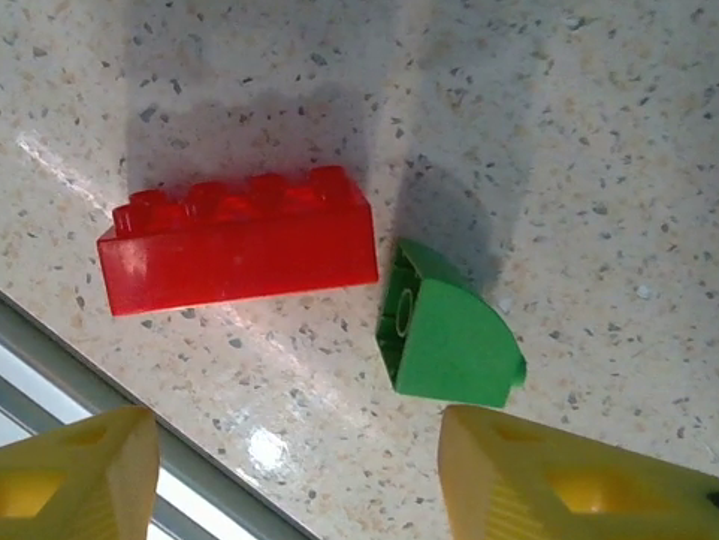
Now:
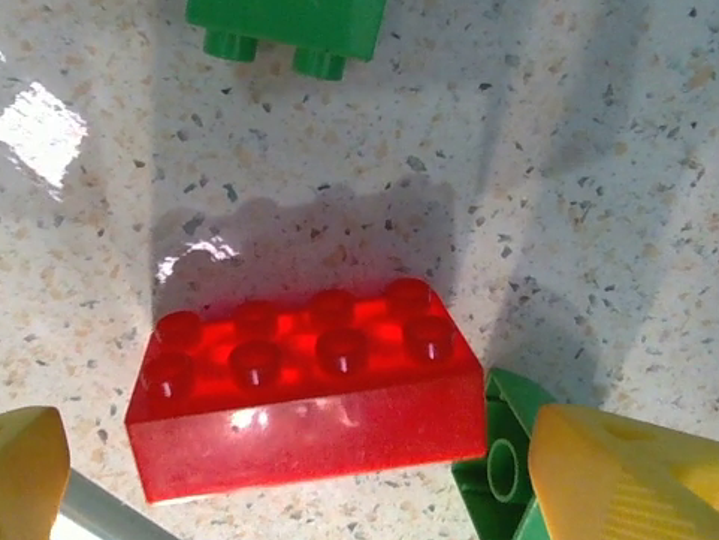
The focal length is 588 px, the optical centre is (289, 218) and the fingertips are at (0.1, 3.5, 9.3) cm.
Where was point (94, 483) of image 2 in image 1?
[74, 348]
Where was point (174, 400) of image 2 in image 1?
[130, 230]
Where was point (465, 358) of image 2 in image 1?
[361, 203]
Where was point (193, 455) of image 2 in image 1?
[147, 274]
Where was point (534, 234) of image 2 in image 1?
[420, 117]
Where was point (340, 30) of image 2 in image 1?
out of view
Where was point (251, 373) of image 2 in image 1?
[192, 207]
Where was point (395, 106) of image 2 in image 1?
[298, 13]
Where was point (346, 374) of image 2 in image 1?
[265, 212]
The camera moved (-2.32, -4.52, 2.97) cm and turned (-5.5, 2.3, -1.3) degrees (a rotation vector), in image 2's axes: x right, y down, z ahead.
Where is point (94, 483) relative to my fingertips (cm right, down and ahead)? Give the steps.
In image 1: (74, 348)
Lens distortion: small
Without the rotation = (74, 348) rotated by (5.5, -2.3, 1.3) degrees = (48, 286)
Shift in y = 286 - 483 = -197 px
Pixels from centre = 286 - 218 = 68 px
Depth = (focal length * move down - pixels from centre * move ahead) / shift = (588 * (-4.52) - 68 * 2.97) / (-197) = (-2657.76 - 201.96) / (-197) = -2859.72 / (-197) = 14.5 cm
Right of the camera = (x - centre x) * depth / focal length = (94 - 289) * 14.5 / 588 = -4.8 cm
Down from the camera = (y - centre y) * depth / focal length = (483 - 218) * 14.5 / 588 = 6.5 cm
Offset = (right, down, depth) - fingertips = (-4.8, 6.5, 14.5) - (0.1, 3.5, 9.3) = (-4.9, 3.0, 5.2) cm
Would the fingertips close on that exact spot? no
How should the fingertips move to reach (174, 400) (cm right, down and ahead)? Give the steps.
In image 1: (130, 230)
Lens distortion: small
Without the rotation = (130, 230) rotated by (5.5, -2.3, 1.3) degrees = (104, 169)
Shift in y = 169 - 400 = -231 px
Pixels from centre = 169 - 218 = -49 px
Depth = (focal length * move down - pixels from centre * move ahead) / shift = (588 * (-4.52) - (-49) * 2.97) / (-231) = (-2657.76 - (-145.53)) / (-231) = -2512.23 / (-231) = 10.9 cm
Right of the camera = (x - centre x) * depth / focal length = (174 - 289) * 10.9 / 588 = -2.1 cm
Down from the camera = (y - centre y) * depth / focal length = (400 - 218) * 10.9 / 588 = 3.4 cm
Offset = (right, down, depth) - fingertips = (-2.1, 3.4, 10.9) - (0.1, 3.5, 9.3) = (-2.2, -0.1, 1.6) cm
Would the fingertips close on that exact spot? maybe
